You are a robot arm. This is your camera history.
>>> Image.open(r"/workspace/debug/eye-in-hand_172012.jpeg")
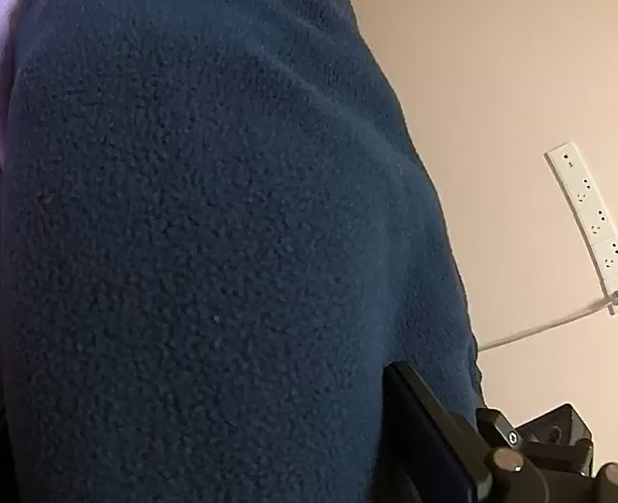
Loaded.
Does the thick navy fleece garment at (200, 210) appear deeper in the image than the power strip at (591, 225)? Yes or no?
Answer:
no
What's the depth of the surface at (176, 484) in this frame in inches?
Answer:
2.5 in
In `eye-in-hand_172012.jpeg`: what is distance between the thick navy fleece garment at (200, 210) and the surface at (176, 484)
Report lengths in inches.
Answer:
1.9 in
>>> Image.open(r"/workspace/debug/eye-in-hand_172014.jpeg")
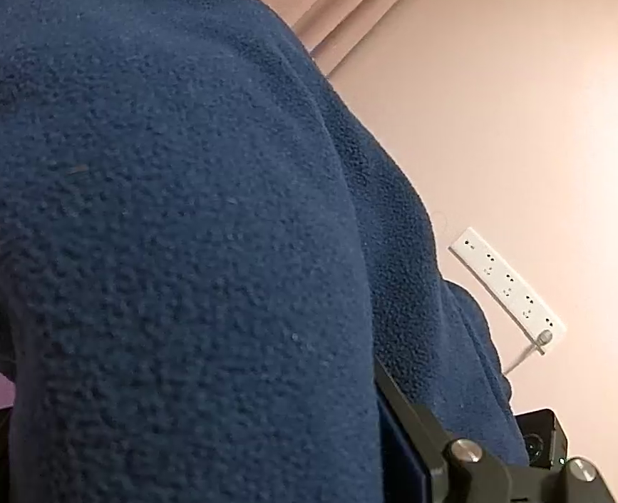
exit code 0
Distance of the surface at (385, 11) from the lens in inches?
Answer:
60.1 in
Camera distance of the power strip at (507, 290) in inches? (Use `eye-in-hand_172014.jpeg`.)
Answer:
41.3 in
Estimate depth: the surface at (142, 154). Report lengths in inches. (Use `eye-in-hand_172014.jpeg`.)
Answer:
2.4 in
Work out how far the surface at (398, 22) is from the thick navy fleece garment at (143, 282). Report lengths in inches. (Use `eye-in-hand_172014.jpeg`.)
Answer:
69.1 in
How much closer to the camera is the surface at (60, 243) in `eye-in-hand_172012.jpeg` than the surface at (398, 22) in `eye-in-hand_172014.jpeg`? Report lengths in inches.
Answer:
57.1 in
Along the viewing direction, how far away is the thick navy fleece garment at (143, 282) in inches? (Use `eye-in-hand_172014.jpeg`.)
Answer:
2.1 in
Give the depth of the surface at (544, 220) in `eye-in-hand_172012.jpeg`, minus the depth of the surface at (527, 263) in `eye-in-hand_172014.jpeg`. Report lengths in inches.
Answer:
-5.7 in
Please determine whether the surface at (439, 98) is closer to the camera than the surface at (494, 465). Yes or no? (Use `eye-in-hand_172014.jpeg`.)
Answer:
no
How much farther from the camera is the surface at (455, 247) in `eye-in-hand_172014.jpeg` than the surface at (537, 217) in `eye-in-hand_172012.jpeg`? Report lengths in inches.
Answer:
9.8 in
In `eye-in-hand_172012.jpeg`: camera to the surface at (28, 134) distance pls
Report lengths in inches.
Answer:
3.0 in
